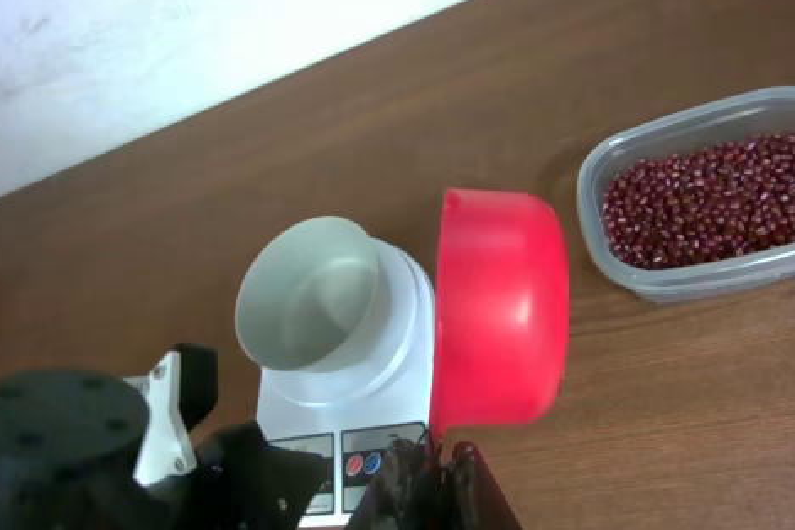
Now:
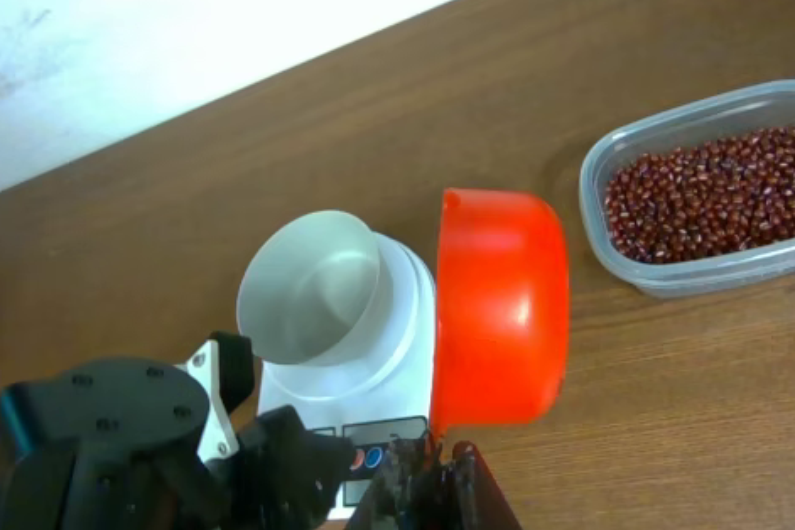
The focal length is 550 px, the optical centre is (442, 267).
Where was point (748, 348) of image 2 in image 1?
[746, 353]
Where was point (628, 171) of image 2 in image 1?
[626, 177]
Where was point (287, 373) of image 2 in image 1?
[286, 380]
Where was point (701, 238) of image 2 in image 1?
[698, 244]
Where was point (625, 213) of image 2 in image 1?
[622, 219]
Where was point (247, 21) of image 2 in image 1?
[246, 27]
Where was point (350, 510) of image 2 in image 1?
[346, 516]
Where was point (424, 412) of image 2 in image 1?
[423, 416]
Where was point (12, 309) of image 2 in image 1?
[11, 315]
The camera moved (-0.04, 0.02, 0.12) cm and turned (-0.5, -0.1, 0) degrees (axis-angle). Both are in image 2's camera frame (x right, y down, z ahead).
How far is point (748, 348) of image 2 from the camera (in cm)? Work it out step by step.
Same point in image 1: (746, 353)
Lens distortion: small
Corrected for the turn = (746, 353) rotated by (0.5, 0.1, 0) degrees = (747, 348)
Disparity in x = 747 - 748 = -1 px, too small to triangulate
Depth by eye ≈ 34.3 cm
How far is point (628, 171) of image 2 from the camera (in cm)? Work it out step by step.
Same point in image 1: (626, 177)
Lens distortion: small
Corrected for the turn = (626, 177) rotated by (0.5, 0.1, 0) degrees = (627, 172)
Disparity in x = 627 - 628 = -1 px, too small to triangulate
Depth by eye ≈ 37.0 cm
